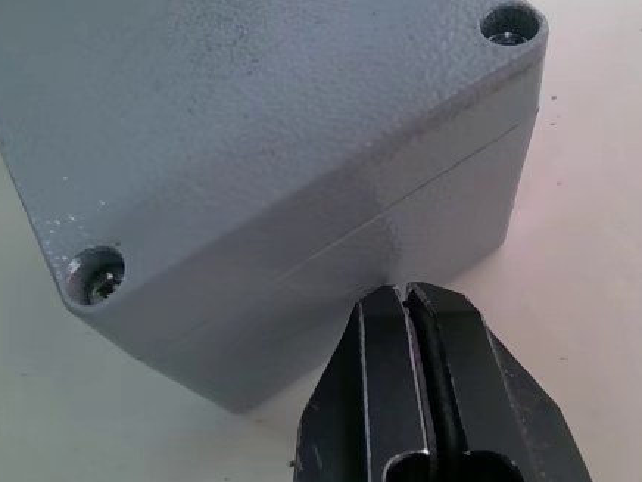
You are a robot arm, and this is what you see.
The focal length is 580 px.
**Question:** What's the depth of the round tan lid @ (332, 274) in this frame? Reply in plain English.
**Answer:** I don't see a round tan lid.

**Question:** From where this photo was taken, how far away is the point at (296, 257)? Reply in plain English.
**Answer:** 79mm from the camera.

**Question:** What's the spatial distance between the point at (513, 285) and the lid @ (239, 68)? Reply in plain English.
**Answer:** Roughly 72mm in a straight line.

